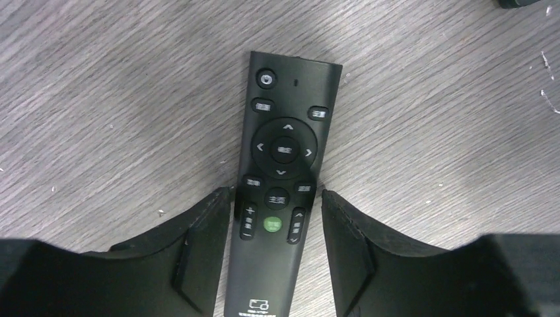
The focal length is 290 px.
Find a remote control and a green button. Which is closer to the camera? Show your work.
Remote control: at (292, 86), depth: about 11.7 cm
Green button: at (273, 222), depth: about 14.0 cm
Comparison: 11.7 < 14.0
Closer: remote control
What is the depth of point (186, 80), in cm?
12.9
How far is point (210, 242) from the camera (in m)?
0.11
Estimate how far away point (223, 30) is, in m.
0.12
